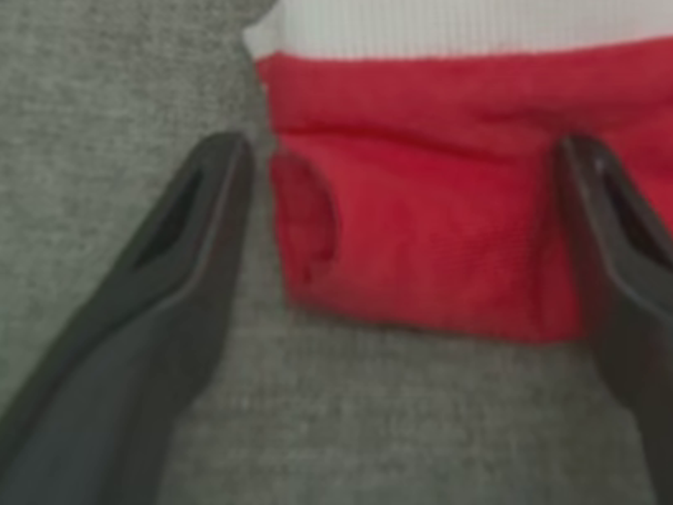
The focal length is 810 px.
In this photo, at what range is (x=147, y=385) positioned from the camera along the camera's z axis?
75 millimetres

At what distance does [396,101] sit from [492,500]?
4.5 centimetres

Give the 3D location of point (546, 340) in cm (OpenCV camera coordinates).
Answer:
(2.5, 1.0, 9.6)

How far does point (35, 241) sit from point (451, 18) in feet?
0.178

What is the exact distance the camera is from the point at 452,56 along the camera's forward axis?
9.2 centimetres

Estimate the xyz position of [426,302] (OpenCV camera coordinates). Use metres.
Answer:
(0.010, 0.005, 0.093)

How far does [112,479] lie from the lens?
0.229ft

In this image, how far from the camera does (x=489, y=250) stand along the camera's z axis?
95 mm

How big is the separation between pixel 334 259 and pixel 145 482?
29 mm

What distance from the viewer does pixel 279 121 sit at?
0.317ft

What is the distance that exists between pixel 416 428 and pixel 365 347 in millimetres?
10

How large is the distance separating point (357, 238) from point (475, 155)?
0.064 ft

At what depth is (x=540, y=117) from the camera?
0.315 ft

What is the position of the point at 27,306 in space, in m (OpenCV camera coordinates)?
(-0.033, 0.005, 0.094)

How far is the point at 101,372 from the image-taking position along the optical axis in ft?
0.243

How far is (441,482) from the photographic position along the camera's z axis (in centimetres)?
9.1

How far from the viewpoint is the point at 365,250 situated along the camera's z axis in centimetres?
9.1
